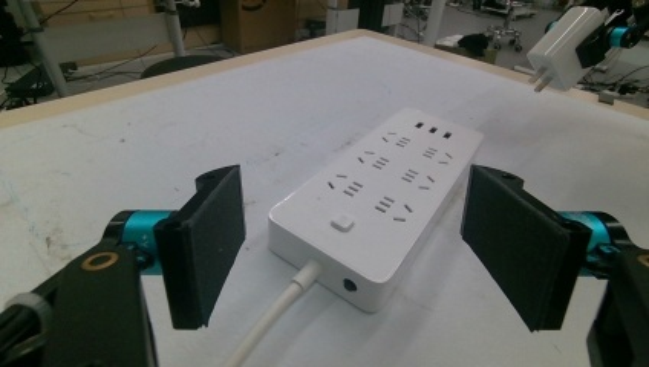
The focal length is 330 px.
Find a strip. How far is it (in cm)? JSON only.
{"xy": [378, 205], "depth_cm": 22.6}
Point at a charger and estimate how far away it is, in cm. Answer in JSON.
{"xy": [562, 46], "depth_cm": 26.7}
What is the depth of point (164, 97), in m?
0.40
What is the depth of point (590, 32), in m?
0.27
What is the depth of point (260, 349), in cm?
17.5
